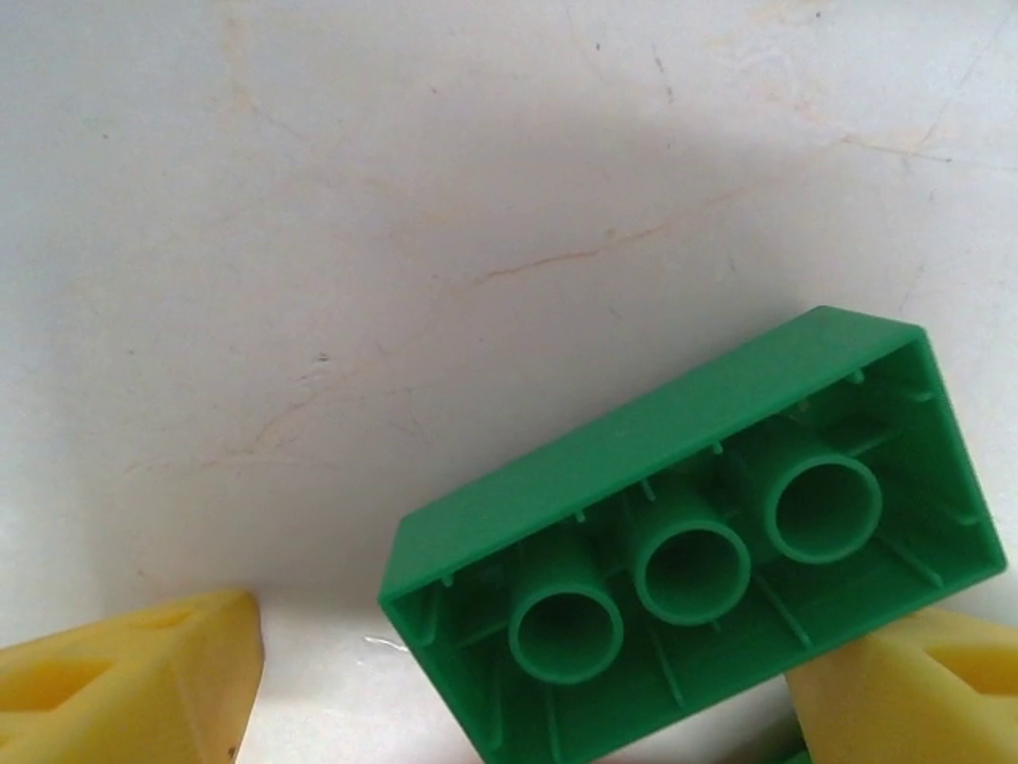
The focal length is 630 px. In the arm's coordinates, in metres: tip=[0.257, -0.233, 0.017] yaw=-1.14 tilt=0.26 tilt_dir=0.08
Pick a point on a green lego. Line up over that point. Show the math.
Green lego: at (700, 543)
Going straight down, the gripper lands at: (520, 614)
Gap right in the image ≈ 0.020 m
Gap up in the image ≈ 0.019 m
Image right, in the arm's axes = (cos(yaw), sin(yaw)) = (cos(-1.14), sin(-1.14)) = (0.418, -0.909)
Image up, in the arm's axes = (-sin(yaw), cos(yaw)) = (0.909, 0.418)
Move = gap right · image right + gap up · image up = 0.020 · (0.418, -0.909) + 0.019 · (0.909, 0.418) = (0.026, -0.010) m
New position = tip + move = (0.257, -0.233) + (0.026, -0.010) = (0.283, -0.243) m
Length of the move = √(0.026² + (-0.010)²) = 0.028 m
Lined up already (within 0.02 m)? 0.028 ≥ 0.02, so no
